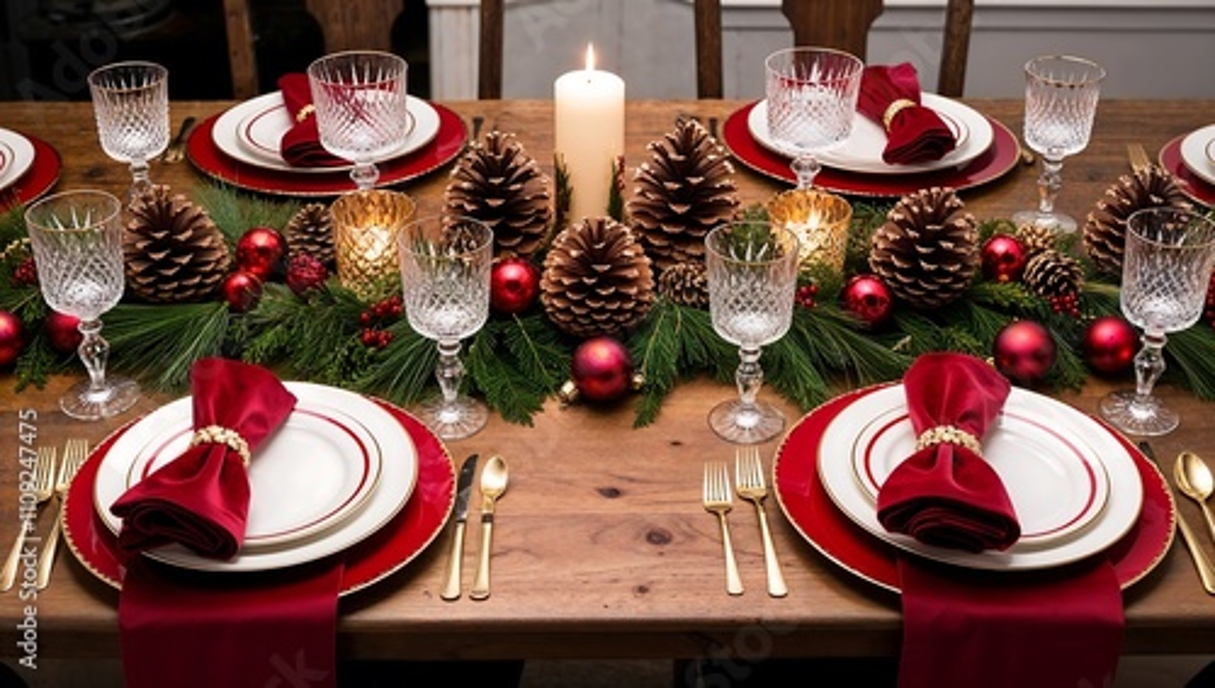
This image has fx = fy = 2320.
Input: The folded red napkin at [207, 465]: less than 76 cm from camera? Write 1 for yes and 0 for no.
Output: 0
Input: Quick one: depth of the red plate under white plate at [885, 557]? Reply in plain English.
Output: The scene depth at the red plate under white plate at [885, 557] is 187 cm.
Input: Find the distance between the white pillar candle at [589, 134] and the camera. Reply in plain English.
Output: Looking through the camera, the white pillar candle at [589, 134] is about 225 cm away.
Input: Given the pine cone at [681, 195] and the white dinner plate at [290, 475], return the one closer to the camera. Reply in plain English.
Output: Comparing the pine cone at [681, 195] and the white dinner plate at [290, 475], the smaller distance from the camera belongs to the white dinner plate.
Input: Need depth of the point at [863, 307] from the camera. Reply in plain English.
Output: Seen from the camera, the point at [863, 307] lies at a depth of 217 cm.
Input: what depth is the crystal wine glass at [83, 288] at
Reply in plain English.
Output: As far as I can tell, the crystal wine glass at [83, 288] is 205 cm from the camera.
Input: Tell me the distance from the viewpoint to the point at [749, 494]. Reply in plain English.
Output: Along the camera's viewing axis, the point at [749, 494] is 197 cm out.
Input: Is the point at [1114, 553] less than 90 cm away from where the picture was taken? Write 1 for yes and 0 for no.
Output: 0
